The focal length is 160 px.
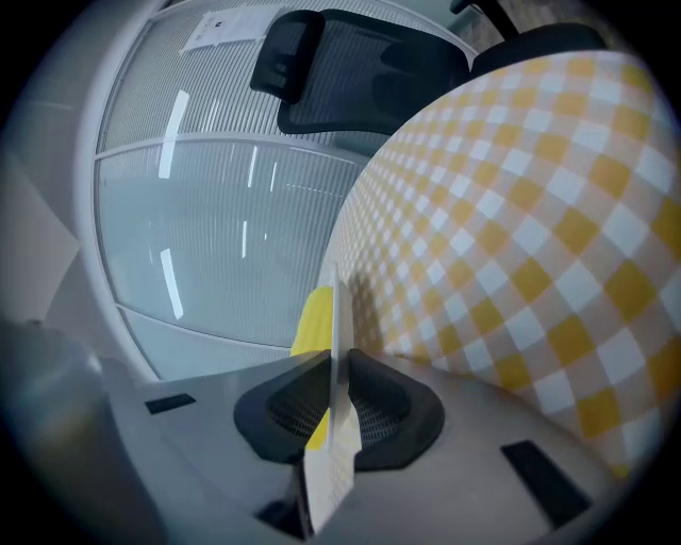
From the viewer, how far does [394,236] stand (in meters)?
0.14

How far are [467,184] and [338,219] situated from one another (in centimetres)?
40.3

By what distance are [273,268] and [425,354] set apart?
2.564 feet

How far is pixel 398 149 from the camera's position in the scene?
5.61 inches

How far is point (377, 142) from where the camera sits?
22.73 inches

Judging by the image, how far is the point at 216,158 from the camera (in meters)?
0.51

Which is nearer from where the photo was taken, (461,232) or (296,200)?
(461,232)

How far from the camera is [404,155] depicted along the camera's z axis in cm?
13.0

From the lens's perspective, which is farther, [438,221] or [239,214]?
[239,214]

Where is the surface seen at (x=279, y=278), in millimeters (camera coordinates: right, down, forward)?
(-313, 34, 785)

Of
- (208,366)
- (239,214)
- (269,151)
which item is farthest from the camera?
(208,366)

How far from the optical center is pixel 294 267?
2.535 ft

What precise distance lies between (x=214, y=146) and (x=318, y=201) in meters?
0.55

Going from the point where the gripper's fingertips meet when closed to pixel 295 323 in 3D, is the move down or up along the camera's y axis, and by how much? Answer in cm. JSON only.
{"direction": "down", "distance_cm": 25.1}

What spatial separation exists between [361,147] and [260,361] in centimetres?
142.2

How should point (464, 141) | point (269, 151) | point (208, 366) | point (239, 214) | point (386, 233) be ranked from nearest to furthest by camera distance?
point (464, 141)
point (386, 233)
point (269, 151)
point (239, 214)
point (208, 366)

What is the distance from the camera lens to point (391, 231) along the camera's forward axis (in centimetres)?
14.4

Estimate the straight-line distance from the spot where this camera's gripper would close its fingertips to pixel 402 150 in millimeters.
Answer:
190

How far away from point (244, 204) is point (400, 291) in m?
0.76

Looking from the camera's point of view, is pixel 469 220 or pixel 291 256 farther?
pixel 291 256

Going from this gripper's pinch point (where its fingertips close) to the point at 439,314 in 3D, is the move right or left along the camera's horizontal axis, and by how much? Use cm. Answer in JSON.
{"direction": "right", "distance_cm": 6.0}

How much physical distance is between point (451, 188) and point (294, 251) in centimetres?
72.2

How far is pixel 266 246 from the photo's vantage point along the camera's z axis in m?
0.71

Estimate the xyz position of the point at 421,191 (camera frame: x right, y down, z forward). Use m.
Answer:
(0.060, -0.060, 0.104)

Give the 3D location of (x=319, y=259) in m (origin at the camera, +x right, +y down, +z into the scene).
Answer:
(-0.104, -0.061, 0.772)

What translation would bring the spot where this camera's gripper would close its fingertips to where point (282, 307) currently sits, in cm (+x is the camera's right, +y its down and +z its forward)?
(-31.9, 14.4, 74.9)

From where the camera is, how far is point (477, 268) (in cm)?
6.0
